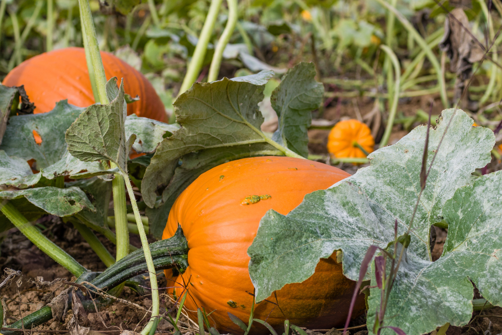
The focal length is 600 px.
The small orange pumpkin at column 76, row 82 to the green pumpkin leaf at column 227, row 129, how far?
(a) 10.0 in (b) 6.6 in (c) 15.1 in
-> (c) 15.1 in
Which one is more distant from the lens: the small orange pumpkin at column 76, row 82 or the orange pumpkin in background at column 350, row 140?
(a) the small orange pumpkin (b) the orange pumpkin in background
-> (b) the orange pumpkin in background
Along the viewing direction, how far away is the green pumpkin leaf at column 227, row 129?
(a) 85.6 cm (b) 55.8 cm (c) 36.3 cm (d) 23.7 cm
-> (a) 85.6 cm
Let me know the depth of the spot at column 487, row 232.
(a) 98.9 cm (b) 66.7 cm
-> (b) 66.7 cm
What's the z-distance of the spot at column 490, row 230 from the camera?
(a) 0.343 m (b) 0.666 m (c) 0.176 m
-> (b) 0.666 m
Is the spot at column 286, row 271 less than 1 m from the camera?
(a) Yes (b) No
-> (a) Yes
